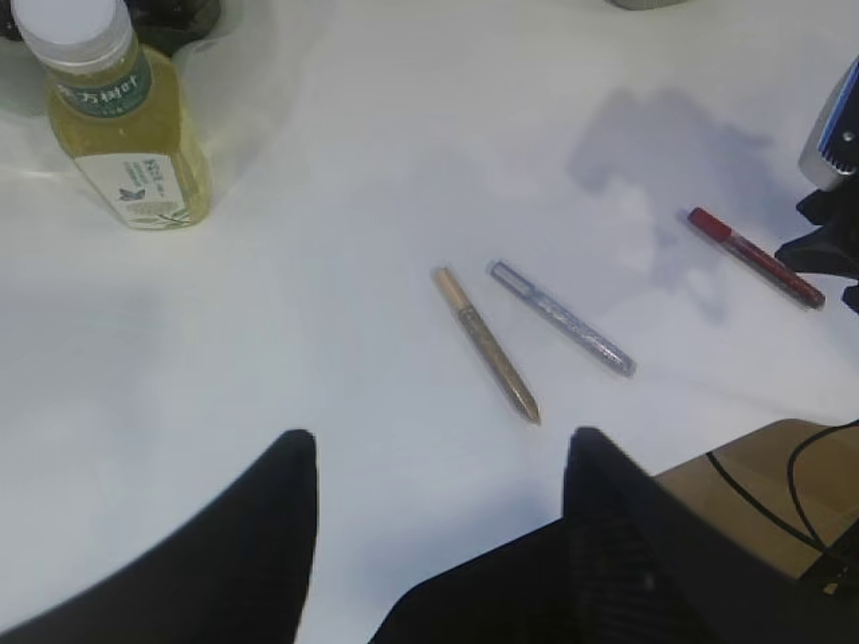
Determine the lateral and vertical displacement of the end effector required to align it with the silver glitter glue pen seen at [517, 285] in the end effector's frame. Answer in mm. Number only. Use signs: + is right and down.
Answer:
59, 89
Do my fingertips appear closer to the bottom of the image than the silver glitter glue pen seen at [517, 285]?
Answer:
yes
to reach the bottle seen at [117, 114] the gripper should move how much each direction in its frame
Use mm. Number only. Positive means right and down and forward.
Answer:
-146, -43, 211
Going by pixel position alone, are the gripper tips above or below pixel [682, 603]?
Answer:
above
